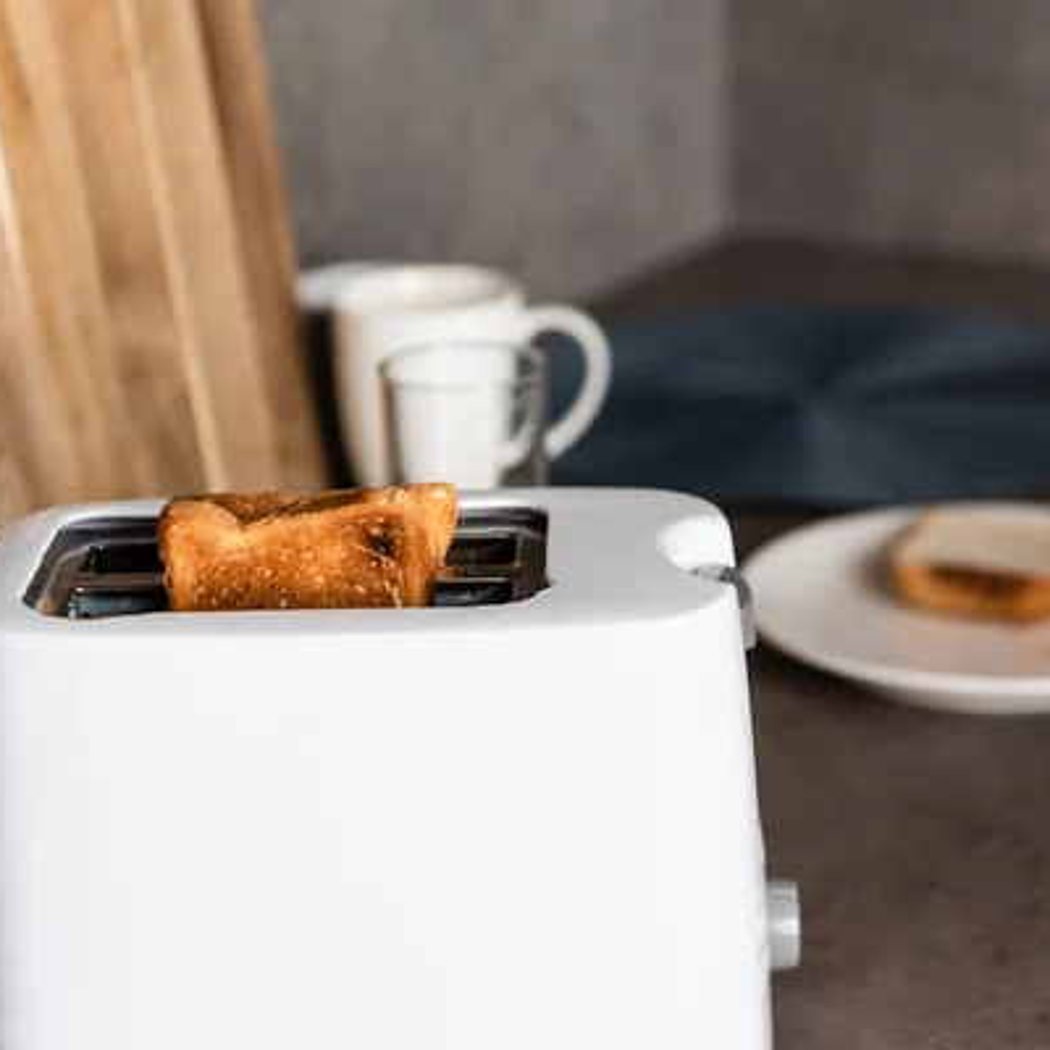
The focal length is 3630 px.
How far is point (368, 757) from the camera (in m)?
1.14
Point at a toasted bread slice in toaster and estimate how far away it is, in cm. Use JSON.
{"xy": [308, 547], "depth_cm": 118.7}
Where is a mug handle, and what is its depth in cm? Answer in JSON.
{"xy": [589, 381], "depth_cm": 162.5}
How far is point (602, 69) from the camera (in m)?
2.04
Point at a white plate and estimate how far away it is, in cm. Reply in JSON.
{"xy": [993, 660], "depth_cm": 152.7}
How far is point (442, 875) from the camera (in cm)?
115.1
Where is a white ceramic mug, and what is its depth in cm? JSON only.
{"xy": [444, 321], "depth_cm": 156.6}
